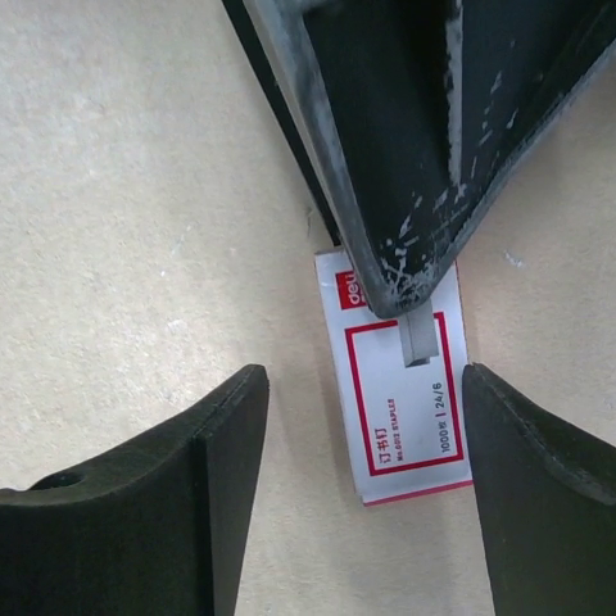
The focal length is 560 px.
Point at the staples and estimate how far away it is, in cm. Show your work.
Pixel: (406, 424)
Edges: (337, 379), (467, 356)
Size in the image = sqrt((467 - 337)^2 + (379 - 356)^2) = 132 px
True size ≈ 3.8 cm
Depth = focal length * true size / size in the image = 560 * 3.8 / 132 = 16.1 cm
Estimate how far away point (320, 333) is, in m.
0.163
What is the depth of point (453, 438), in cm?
16.4
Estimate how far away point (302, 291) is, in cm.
16.1
